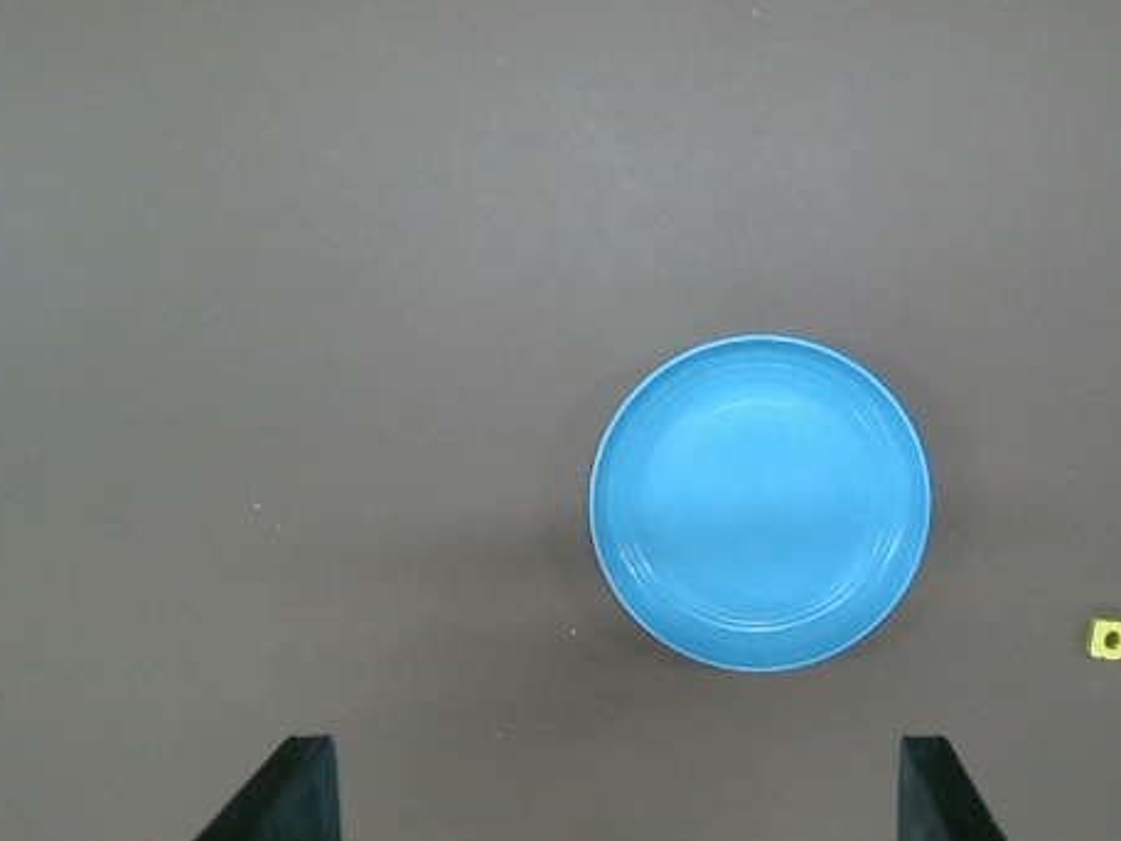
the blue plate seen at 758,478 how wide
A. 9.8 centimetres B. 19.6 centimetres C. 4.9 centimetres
B

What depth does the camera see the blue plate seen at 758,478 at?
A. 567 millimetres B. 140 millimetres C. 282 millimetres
A

